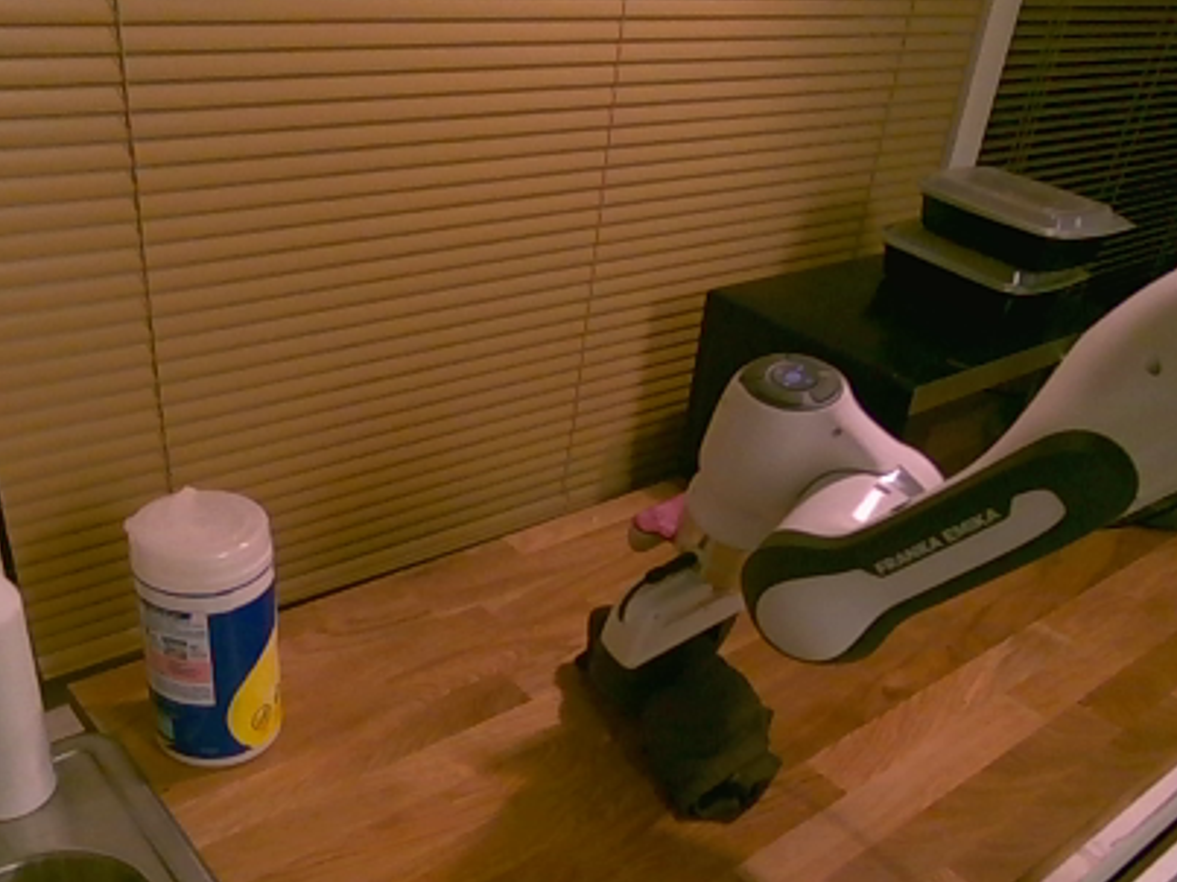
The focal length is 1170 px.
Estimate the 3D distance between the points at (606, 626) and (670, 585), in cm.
6.1
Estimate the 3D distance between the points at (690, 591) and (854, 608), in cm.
19.0
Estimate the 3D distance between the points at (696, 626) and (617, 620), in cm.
8.7
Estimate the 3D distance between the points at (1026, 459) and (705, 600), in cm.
33.1
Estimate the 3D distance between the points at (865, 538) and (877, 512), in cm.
6.4
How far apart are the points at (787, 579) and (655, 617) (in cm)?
16.8
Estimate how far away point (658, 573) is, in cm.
87.0
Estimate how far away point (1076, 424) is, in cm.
61.6
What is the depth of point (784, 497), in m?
0.808
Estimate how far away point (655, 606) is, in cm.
87.3
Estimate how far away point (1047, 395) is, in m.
0.642
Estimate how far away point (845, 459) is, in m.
0.780
